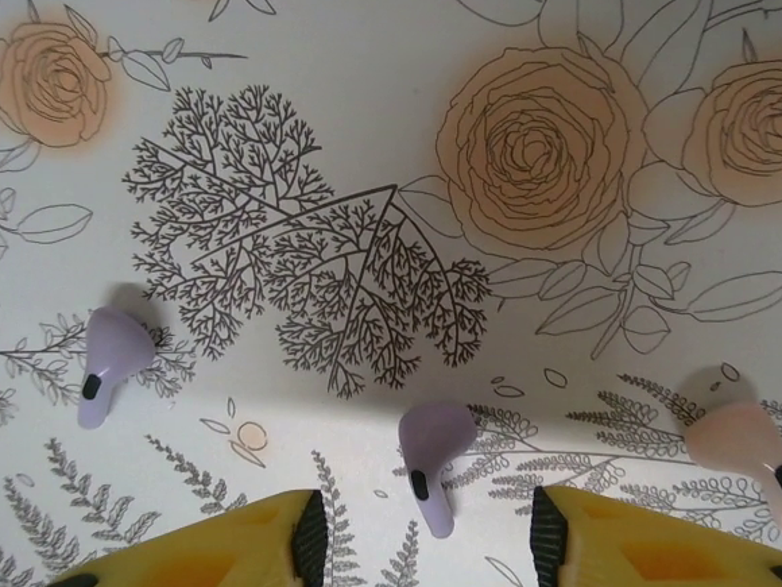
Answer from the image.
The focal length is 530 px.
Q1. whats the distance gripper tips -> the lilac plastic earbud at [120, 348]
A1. 7.6 centimetres

